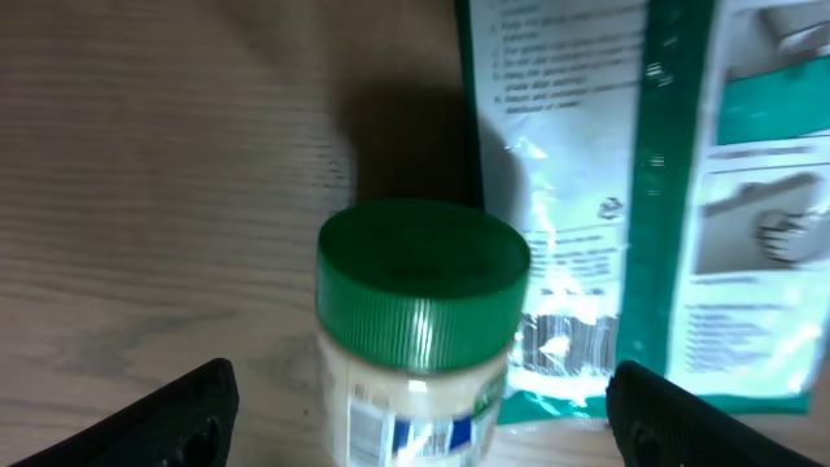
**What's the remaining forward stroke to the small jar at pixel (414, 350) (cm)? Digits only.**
1.4

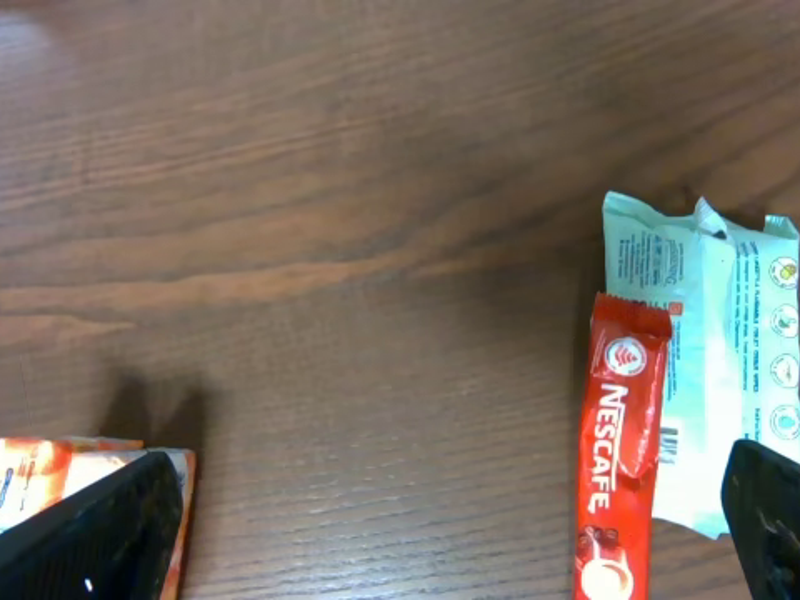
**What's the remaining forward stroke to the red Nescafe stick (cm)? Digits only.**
8.6

